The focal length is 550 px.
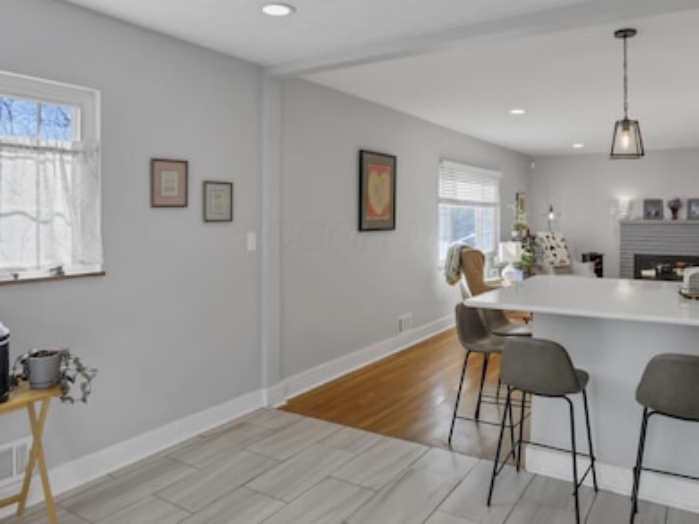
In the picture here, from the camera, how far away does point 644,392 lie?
2309 millimetres

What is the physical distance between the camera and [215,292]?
3655 mm

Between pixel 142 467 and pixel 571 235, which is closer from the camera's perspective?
pixel 142 467

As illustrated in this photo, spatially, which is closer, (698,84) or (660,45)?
(660,45)

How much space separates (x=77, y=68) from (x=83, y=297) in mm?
1164

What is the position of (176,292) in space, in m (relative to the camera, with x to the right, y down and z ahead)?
(-1.04, 0.18, 3.40)

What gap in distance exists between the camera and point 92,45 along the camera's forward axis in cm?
288

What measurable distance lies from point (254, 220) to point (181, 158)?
0.73 meters

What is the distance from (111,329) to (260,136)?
5.38 feet

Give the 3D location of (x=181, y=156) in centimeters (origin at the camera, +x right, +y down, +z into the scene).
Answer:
(-101, -65, 338)

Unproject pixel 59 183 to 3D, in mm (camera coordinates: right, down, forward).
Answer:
(-1437, -399, 2816)

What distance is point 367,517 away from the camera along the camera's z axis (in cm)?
259

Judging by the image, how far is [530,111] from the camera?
215 inches

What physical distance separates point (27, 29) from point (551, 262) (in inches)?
293

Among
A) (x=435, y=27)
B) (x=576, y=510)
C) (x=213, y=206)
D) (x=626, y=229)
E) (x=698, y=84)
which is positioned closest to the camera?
(x=576, y=510)

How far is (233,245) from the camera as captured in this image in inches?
148

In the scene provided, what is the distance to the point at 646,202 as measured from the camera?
8.44m

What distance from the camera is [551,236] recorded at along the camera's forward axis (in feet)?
28.3

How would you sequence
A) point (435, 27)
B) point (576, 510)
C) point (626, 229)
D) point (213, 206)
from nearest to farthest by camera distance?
1. point (576, 510)
2. point (435, 27)
3. point (213, 206)
4. point (626, 229)

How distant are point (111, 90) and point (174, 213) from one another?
2.51 feet

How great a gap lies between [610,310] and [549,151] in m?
6.70

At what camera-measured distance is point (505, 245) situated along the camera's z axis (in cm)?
768

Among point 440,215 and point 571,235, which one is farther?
point 571,235
